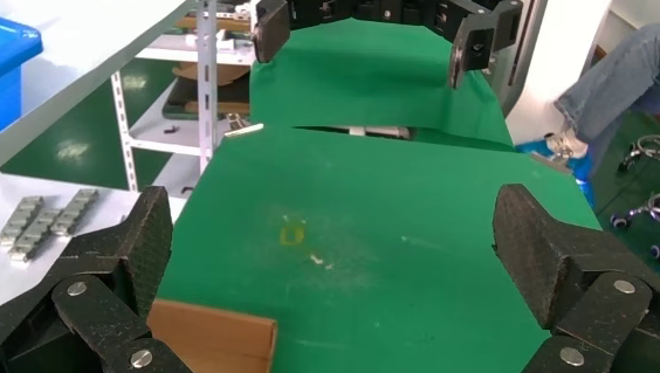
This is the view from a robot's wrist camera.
Q: Determine whether pixel column 628, row 50 is located at a distance greater than 0.9 m from the camera. Reply YES or NO.
A: YES
Q: 0.5 m: is pixel column 179, row 267 farther than that from the camera? Reply YES or NO.
A: YES
Q: Quick check: how far is pixel column 298, row 251 from pixel column 628, row 50 in m? Digits only.
A: 1.67
Q: How far does the camera sit from pixel column 562, row 118 in m? Digits only.
A: 2.12
Q: distance from camera to pixel column 298, row 251 in m? Digits only.
A: 0.69
Q: Pixel column 655, row 57 is how far from the camera in m? Digits only.
A: 1.78
